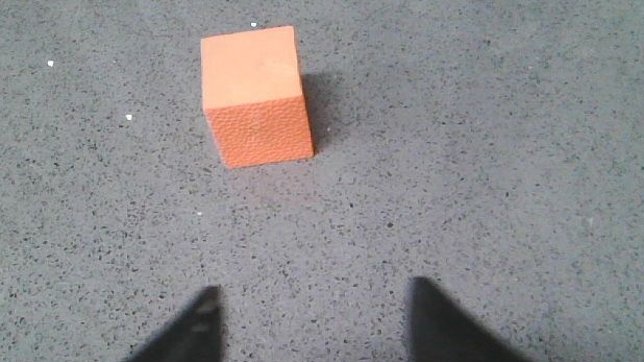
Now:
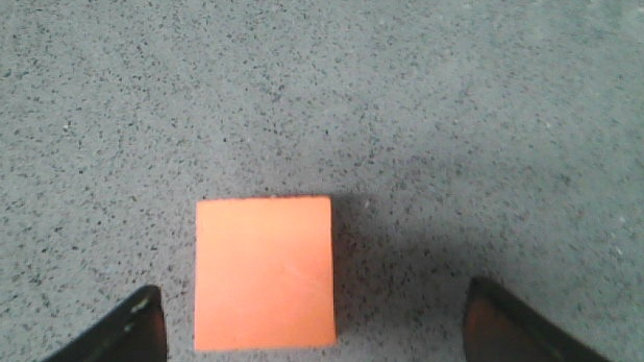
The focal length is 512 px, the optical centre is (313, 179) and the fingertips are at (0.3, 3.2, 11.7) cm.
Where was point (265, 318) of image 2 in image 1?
[251, 87]
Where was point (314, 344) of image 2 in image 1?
[287, 97]
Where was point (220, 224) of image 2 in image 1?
[218, 46]
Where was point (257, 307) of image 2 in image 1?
[245, 82]
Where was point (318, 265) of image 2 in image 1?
[286, 58]
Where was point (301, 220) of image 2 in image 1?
[274, 39]
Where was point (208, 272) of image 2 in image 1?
[211, 69]
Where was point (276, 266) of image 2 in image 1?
[258, 62]
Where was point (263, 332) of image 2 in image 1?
[250, 94]
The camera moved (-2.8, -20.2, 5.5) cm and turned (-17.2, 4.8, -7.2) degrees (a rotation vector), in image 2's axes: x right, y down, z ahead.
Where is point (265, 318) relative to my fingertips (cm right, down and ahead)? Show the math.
In image 1: (251, 87)
Lens distortion: small
Without the rotation = (251, 87) rotated by (17.2, -4.8, 7.2) degrees = (221, -100)
Parallax in y = -100 − 318 = -418 px
Pixels from centre = -100 − 179 = -279 px
Depth = (focal length × move down − pixels from centre × move ahead) ÷ parallax = (512 × (-20.2) − (-279) × 5.5) ÷ (-418) = (-10342.4 − (-1534.5)) ÷ (-418) = -8807.9 ÷ (-418) = 21.1 cm
Right of the camera = (x − centre x) × depth ÷ focal length = (265 − 313) × 21.1 ÷ 512 = -2.0 cm
Down from the camera = (y − centre y) × depth ÷ focal length = (318 − 179) × 21.1 ÷ 512 = 5.7 cm
From the fingertips = (right, down, depth) − fingertips = (-2.0, 5.7, 21.1) − (0.3, 3.2, 11.7) = (-2.3, 2.5, 9.4) cm
Is that point where the fingertips would close? no
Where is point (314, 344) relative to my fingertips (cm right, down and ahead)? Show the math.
In image 1: (287, 97)
Lens distortion: small
Without the rotation = (287, 97) rotated by (17.2, -4.8, 7.2) degrees = (261, -81)
Parallax in y = -81 − 344 = -425 px
Pixels from centre = -81 − 179 = -260 px
Depth = (focal length × move down − pixels from centre × move ahead) ÷ parallax = (512 × (-20.2) − (-260) × 5.5) ÷ (-425) = (-10342.4 − (-1430)) ÷ (-425) = -8912.4 ÷ (-425) = 21.0 cm
Right of the camera = (x − centre x) × depth ÷ focal length = (314 − 313) × 21.0 ÷ 512 = 0.0 cm
Down from the camera = (y − centre y) × depth ÷ focal length = (344 − 179) × 21.0 ÷ 512 = 6.8 cm
From the fingertips = (right, down, depth) − fingertips = (0.0, 6.8, 21.0) − (0.3, 3.2, 11.7) = (-0.3, 3.6, 9.3) cm
Is that point where the fingertips would close? no
